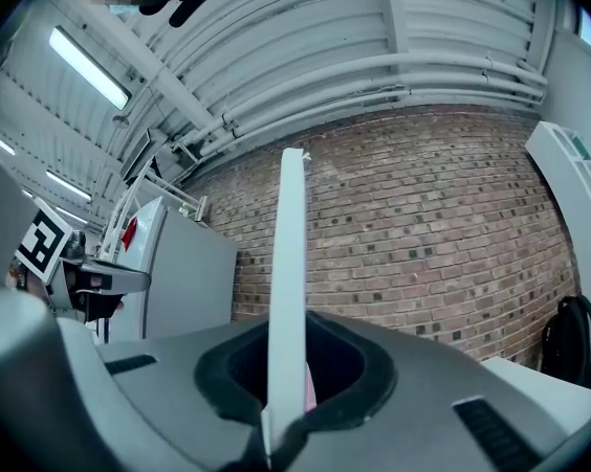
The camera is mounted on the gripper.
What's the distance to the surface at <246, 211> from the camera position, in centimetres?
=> Around 117.7 centimetres.
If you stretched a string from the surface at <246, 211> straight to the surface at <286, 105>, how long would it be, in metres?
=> 0.926 metres or so.
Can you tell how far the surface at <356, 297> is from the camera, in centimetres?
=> It's 69.1 centimetres away.
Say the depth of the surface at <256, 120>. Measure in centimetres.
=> Depth: 115.3 centimetres.
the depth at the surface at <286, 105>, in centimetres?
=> The surface at <286, 105> sits about 104.6 centimetres away.
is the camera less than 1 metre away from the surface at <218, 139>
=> no
